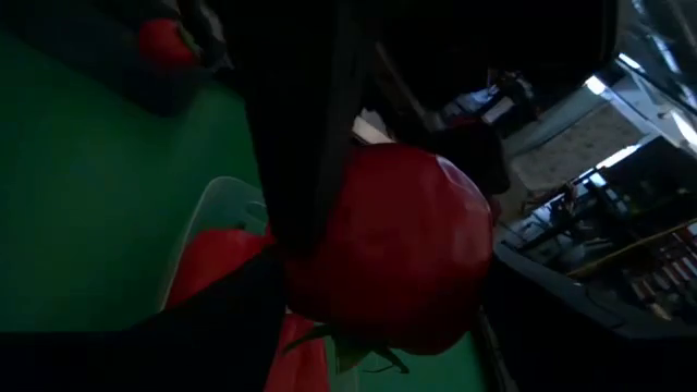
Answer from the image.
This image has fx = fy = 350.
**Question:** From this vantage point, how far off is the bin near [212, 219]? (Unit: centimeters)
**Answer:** roughly 28cm

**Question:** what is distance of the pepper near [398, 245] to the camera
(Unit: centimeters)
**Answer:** roughly 9cm

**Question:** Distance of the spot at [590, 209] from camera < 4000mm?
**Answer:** yes

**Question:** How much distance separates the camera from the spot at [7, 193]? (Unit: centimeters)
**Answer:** roughly 24cm

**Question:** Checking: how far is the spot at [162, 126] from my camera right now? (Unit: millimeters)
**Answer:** roughly 373mm

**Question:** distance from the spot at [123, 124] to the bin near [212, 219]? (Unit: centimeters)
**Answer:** roughly 16cm

